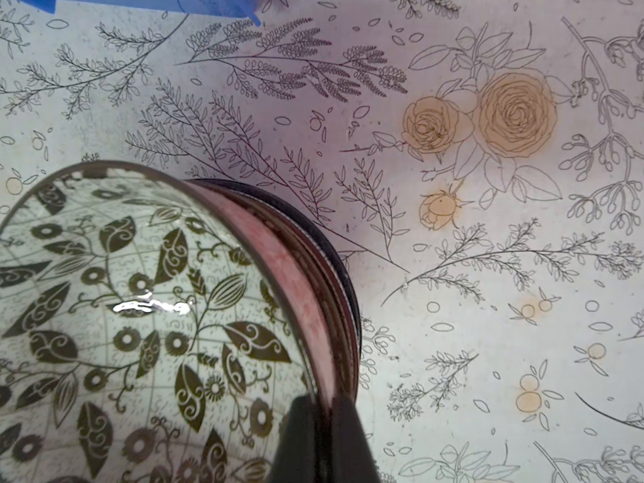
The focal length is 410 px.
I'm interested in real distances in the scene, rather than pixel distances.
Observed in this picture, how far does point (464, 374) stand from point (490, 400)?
19 mm

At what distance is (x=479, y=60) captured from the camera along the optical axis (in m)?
0.191

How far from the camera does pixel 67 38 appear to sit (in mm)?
201

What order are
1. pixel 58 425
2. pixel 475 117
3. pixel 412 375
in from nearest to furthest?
pixel 58 425, pixel 475 117, pixel 412 375

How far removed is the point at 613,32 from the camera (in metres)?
0.184

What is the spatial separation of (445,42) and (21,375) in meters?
0.211

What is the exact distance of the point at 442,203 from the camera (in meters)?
0.208

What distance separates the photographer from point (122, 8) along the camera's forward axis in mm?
196

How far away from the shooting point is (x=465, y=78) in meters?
0.193

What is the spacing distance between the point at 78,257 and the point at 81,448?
6.2 centimetres

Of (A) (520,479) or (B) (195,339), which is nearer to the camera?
(B) (195,339)

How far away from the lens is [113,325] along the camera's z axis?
16.0 centimetres

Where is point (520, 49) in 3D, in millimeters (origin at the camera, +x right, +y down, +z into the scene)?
(95, -87, 189)

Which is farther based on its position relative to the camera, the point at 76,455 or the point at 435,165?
the point at 435,165

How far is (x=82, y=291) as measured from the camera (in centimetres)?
14.8

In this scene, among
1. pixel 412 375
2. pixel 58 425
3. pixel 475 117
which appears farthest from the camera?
pixel 412 375

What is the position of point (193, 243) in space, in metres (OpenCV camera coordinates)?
(-0.046, 0.000, 0.150)

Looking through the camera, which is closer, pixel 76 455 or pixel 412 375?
pixel 76 455

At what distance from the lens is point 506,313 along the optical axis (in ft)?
0.718

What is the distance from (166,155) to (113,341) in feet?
0.301

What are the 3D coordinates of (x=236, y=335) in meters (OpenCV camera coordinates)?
(-0.032, 0.032, 0.162)

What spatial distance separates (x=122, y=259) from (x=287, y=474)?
103 millimetres

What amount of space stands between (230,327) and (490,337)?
0.137m
